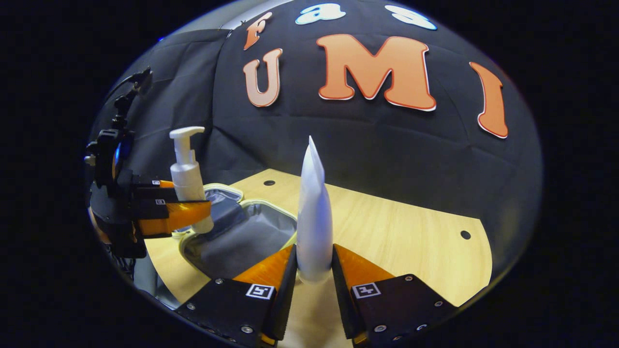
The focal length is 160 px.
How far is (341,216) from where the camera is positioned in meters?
0.481

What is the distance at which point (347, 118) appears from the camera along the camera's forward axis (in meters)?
0.467

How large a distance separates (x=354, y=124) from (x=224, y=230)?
0.542 metres

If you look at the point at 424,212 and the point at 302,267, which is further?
the point at 424,212

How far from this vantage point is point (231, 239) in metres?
0.355

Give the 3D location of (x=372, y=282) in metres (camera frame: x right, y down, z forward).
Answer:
(0.038, 0.074, 0.072)

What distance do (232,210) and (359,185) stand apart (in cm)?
46.8

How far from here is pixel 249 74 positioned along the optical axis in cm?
55.9

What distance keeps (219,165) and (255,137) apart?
1.142 ft

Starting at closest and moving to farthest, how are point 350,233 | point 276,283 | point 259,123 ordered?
point 276,283 < point 350,233 < point 259,123

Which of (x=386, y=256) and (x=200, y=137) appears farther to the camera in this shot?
(x=200, y=137)

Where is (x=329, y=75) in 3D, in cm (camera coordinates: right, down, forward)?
(5.7, -38.6, 40.8)

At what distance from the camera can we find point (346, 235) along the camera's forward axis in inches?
15.85

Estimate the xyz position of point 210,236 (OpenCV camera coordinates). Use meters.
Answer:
(-0.278, 0.179, 0.332)

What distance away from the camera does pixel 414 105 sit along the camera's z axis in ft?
1.075

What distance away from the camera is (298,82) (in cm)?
47.5

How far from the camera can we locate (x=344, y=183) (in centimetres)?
63.0

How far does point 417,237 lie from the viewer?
14.29 inches

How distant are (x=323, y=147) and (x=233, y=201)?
1.279 ft

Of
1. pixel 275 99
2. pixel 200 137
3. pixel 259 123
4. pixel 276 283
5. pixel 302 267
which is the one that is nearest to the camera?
pixel 276 283

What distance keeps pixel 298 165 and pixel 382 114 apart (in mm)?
431

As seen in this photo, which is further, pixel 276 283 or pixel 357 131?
pixel 357 131

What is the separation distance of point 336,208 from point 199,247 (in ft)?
1.498
